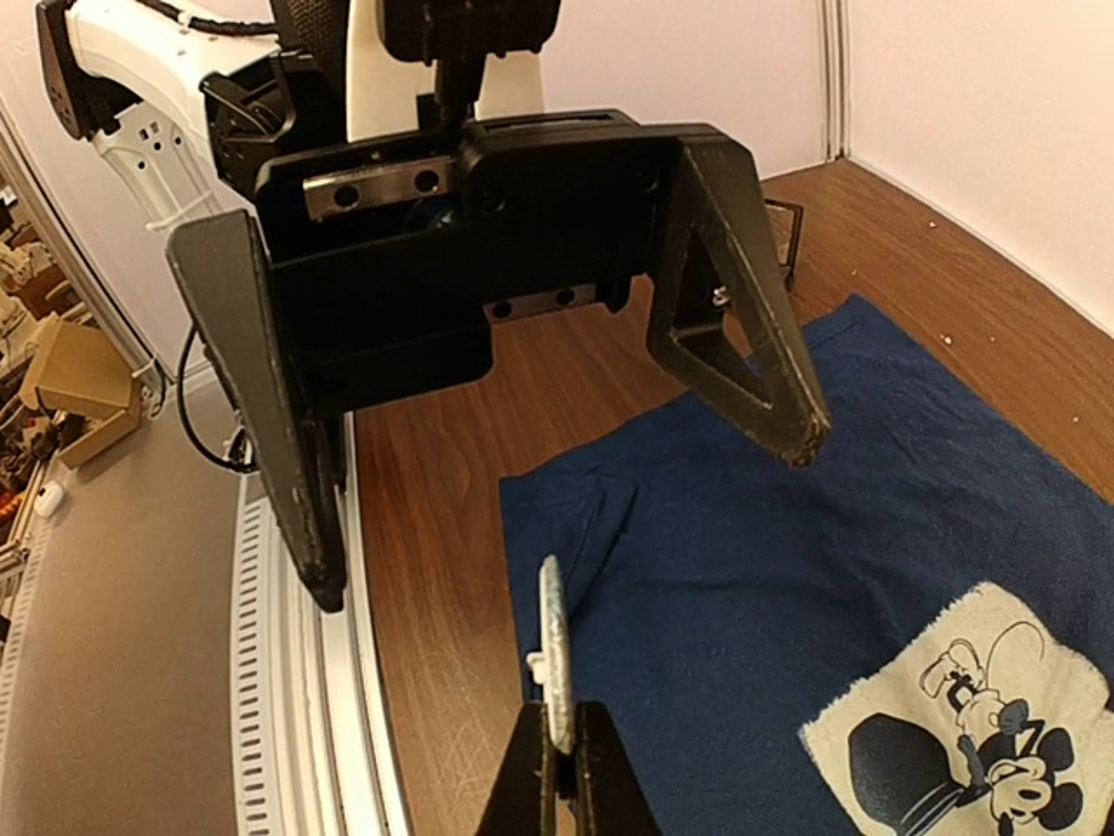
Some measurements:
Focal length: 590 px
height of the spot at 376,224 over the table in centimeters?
around 28.7 centimetres
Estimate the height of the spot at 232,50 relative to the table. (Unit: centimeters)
around 34.3 centimetres
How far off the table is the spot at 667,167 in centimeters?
around 28.3 centimetres
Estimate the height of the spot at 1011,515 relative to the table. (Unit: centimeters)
around 0.0 centimetres
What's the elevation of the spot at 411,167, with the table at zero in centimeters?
around 29.9 centimetres
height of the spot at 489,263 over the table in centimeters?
around 27.0 centimetres
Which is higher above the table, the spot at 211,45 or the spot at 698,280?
the spot at 211,45
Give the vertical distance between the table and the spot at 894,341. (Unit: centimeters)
around 0.0 centimetres
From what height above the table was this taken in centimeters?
around 34.3 centimetres
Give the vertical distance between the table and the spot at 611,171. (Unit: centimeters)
around 28.6 centimetres
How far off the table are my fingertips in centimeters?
around 24.1 centimetres
